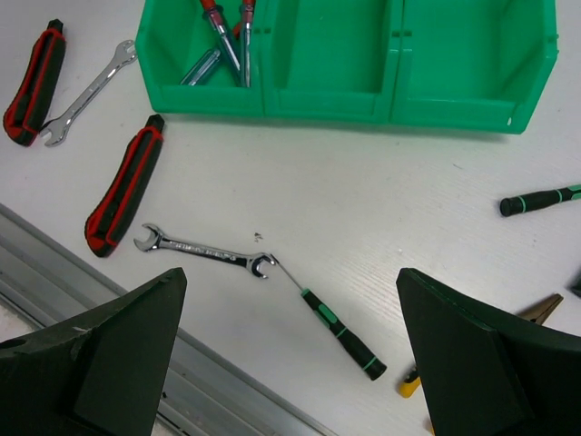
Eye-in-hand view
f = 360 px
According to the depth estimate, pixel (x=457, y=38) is 14.6 in from the camera.
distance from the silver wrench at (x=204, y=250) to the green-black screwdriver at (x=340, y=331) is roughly 6.0 in
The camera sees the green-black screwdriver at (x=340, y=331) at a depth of 12.5 in.
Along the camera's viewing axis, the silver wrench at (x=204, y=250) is 14.0 in out.
